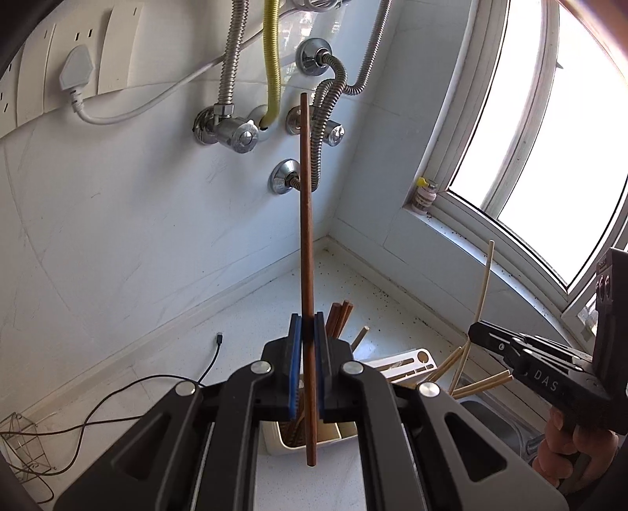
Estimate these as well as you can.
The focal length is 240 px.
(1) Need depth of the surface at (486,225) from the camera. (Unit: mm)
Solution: around 437 millimeters
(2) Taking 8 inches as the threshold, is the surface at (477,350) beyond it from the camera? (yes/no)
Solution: yes
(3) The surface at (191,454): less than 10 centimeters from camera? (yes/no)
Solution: yes
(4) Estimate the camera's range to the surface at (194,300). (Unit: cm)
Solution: around 39.0 centimeters
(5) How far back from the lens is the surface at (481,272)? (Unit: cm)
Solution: around 42.3 centimeters
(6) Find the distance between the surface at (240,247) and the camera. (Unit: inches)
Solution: around 16.1 inches
